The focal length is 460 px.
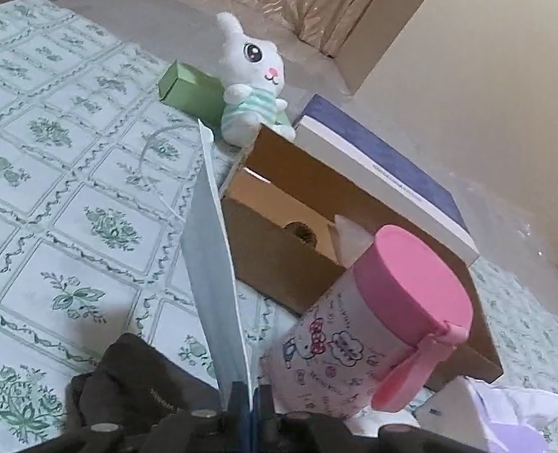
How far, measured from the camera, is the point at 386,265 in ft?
0.88

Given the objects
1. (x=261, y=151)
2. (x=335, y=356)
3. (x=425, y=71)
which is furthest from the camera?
(x=425, y=71)

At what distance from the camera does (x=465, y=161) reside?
157.0 centimetres

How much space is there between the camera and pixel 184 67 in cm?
62.0

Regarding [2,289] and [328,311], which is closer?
[2,289]

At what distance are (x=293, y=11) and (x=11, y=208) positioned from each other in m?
2.01

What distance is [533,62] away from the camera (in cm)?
136.3

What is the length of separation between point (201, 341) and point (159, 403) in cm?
9.6

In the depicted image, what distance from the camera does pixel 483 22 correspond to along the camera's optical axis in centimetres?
130.7

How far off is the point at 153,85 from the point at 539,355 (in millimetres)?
774

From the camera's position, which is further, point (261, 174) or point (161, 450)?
point (261, 174)

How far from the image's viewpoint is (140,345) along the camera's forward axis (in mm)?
237

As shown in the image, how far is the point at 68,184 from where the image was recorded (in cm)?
35.5

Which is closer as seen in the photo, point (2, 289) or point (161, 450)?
point (161, 450)

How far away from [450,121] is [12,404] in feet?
5.14

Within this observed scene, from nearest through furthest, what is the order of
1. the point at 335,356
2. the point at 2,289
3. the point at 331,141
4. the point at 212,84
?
the point at 2,289 → the point at 335,356 → the point at 212,84 → the point at 331,141

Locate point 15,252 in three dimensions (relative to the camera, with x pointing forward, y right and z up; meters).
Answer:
(0.271, -0.177, -0.013)

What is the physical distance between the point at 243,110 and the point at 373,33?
129.0 cm

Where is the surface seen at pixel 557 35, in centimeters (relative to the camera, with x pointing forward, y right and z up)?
(129.9, 98.8, 70.9)

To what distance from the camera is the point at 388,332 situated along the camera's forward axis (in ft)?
0.89

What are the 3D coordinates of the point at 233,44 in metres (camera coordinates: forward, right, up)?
(0.556, -0.055, 0.236)

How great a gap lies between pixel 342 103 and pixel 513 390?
100.0 centimetres

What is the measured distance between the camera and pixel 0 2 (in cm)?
121.0
